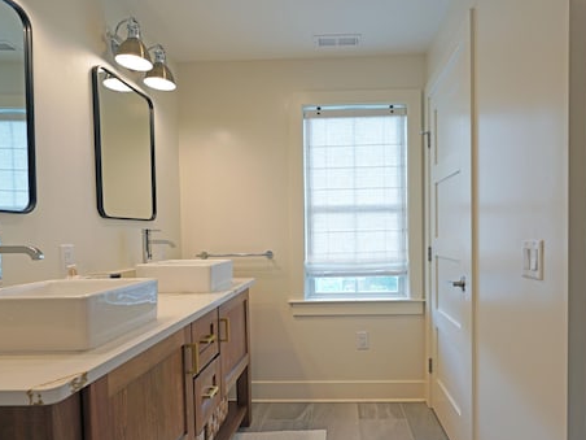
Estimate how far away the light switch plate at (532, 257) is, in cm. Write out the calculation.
Edge pixels: (533, 240), (533, 279)
True size: about 11.8 cm
Apparent size = 279 - 240 = 39 px
Focal length: about 400 px
Depth = focal length * true size / apparent size = 400 * 11.8 / 39 = 121.0 cm
